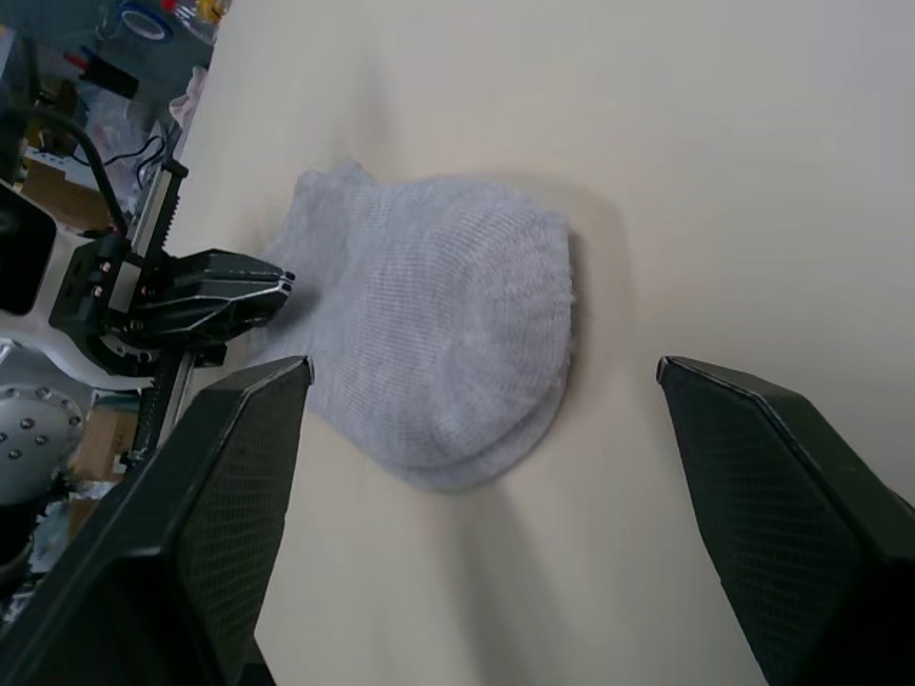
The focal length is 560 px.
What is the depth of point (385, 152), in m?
0.221
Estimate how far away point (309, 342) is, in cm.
22.2
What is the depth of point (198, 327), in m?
0.210
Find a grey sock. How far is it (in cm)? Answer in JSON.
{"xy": [426, 310], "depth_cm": 15.4}
